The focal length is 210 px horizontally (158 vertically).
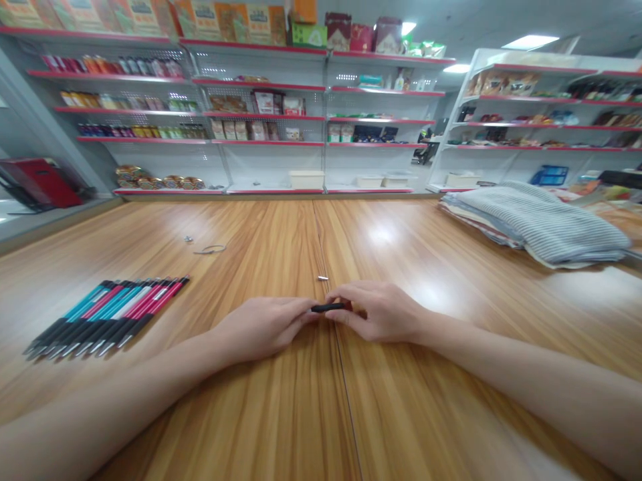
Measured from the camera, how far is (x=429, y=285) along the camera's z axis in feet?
1.099

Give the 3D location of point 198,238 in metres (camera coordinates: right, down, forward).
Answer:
(-0.275, -0.006, 0.478)

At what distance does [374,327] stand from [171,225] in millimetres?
563

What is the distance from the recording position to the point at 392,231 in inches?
20.47

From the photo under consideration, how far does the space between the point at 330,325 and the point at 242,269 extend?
7.93 inches

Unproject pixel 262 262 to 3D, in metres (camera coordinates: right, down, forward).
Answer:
(-0.110, 0.055, 0.397)

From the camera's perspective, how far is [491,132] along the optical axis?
241.0 centimetres

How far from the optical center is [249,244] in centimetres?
46.0

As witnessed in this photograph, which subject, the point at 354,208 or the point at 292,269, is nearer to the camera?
the point at 292,269

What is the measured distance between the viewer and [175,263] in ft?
1.292

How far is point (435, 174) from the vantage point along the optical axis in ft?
9.417

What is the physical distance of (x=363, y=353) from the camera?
0.775 ft

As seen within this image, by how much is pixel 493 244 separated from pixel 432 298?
11.54 inches

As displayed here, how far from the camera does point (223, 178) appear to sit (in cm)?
271.8

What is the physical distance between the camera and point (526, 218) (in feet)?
1.371

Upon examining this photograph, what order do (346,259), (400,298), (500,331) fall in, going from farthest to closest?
(346,259) → (500,331) → (400,298)

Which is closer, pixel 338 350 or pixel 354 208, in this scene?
pixel 338 350

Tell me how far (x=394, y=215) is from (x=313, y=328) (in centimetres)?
49.1

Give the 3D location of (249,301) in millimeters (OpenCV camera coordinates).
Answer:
(-85, 96, 251)

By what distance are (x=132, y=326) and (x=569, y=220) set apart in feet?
2.601

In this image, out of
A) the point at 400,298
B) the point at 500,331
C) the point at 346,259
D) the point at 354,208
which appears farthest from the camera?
the point at 354,208

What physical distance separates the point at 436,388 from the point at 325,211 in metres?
0.547
